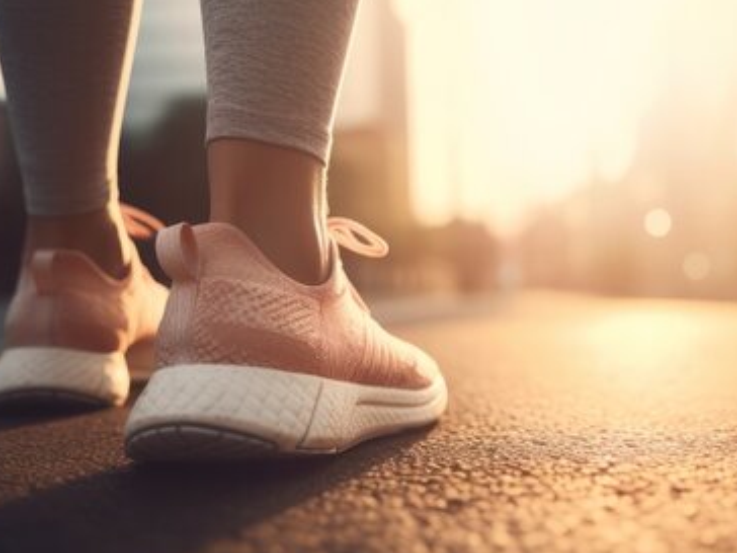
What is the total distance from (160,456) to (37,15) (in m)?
0.89

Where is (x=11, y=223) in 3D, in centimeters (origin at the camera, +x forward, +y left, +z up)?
(4167, 1605, 236)

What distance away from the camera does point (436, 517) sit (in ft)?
2.67

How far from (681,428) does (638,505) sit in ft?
1.87

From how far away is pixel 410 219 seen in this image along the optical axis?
56.9 meters

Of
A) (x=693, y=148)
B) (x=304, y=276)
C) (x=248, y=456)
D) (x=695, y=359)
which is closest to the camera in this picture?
(x=248, y=456)

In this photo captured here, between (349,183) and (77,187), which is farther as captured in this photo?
(349,183)

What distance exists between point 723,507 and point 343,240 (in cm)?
75

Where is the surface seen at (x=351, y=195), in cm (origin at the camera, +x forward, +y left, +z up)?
(4392, 81, 394)

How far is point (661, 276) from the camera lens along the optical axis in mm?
54628

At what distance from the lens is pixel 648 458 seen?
1.08 metres

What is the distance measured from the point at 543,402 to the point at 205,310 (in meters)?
0.89

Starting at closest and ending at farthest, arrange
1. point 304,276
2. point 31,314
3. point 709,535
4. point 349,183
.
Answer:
1. point 709,535
2. point 304,276
3. point 31,314
4. point 349,183

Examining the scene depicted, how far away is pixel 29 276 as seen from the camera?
1.63m

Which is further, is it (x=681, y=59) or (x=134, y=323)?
(x=681, y=59)

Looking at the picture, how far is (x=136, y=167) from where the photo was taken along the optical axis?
39569mm

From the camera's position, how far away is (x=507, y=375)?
8.18 feet

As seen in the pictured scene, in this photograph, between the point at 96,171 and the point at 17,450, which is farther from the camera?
the point at 96,171

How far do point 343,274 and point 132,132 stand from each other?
43773 millimetres

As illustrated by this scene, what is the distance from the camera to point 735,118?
160ft

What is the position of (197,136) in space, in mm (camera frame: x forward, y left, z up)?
(37947, 7071, 5801)

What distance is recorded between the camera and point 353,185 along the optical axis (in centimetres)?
4427

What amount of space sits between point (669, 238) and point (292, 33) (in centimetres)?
5780
